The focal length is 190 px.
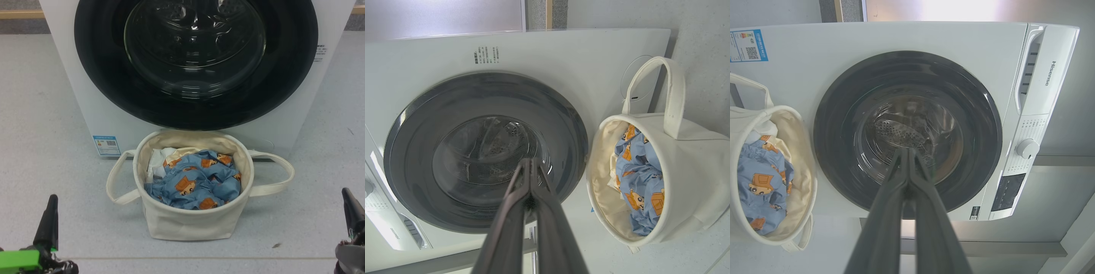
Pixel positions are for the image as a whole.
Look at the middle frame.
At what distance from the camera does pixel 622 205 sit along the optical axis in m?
0.55

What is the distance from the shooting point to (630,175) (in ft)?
1.46

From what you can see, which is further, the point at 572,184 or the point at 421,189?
the point at 572,184

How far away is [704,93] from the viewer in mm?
464

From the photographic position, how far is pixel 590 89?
17.29 inches

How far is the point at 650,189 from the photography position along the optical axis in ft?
1.30

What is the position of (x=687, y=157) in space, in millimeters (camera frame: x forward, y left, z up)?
(313, -223, -32)

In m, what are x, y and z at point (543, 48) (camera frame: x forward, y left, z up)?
(0.371, 0.008, 0.175)

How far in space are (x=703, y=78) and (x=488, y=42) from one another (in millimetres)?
494

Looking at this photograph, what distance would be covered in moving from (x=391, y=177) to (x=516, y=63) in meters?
0.36

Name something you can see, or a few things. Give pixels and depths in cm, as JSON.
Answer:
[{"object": "small printed text block", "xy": [486, 54], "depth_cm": 35.0}]

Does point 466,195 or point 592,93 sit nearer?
point 592,93

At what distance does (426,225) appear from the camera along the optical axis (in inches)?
20.32

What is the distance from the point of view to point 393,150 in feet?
1.13

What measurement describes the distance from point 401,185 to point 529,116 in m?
0.33

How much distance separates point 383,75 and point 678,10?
0.70m

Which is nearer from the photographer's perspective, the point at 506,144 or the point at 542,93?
the point at 542,93

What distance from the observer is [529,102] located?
1.252ft
